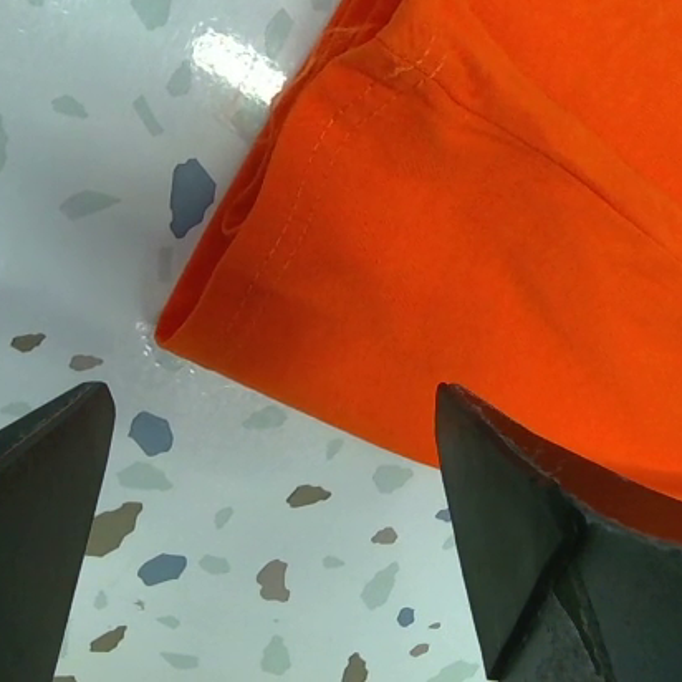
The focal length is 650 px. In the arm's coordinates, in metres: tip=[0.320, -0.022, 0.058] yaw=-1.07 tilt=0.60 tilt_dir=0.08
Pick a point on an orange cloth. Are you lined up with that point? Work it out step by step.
Orange cloth: at (533, 184)
Going straight down, the gripper lands at: (239, 336)
Offset right in the picture ≈ 0.097 m
Offset up in the picture ≈ 0.039 m
Picture right, in the arm's axes = (cos(yaw), sin(yaw)) = (cos(-1.07), sin(-1.07)) = (0.480, -0.877)
Picture up, in the arm's axes = (-sin(yaw), cos(yaw)) = (0.877, 0.480)
Move = offset right × picture right + offset up × picture up = 0.097 × (0.480, -0.877) + 0.039 × (0.877, 0.480) = (0.081, -0.066) m
New position = tip + move = (0.320, -0.022) + (0.081, -0.066) = (0.401, -0.088) m
Distance to move = √(0.081² + (-0.066)²) = 0.104 m
Lined up (within 0.02 m)? 0.104 ≥ 0.02, so no
